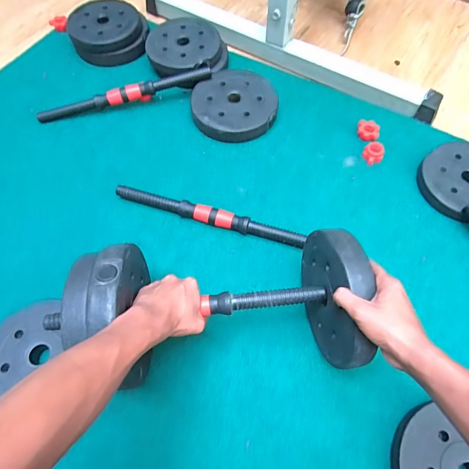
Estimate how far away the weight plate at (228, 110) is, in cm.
81.9
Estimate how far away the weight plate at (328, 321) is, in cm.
51.0
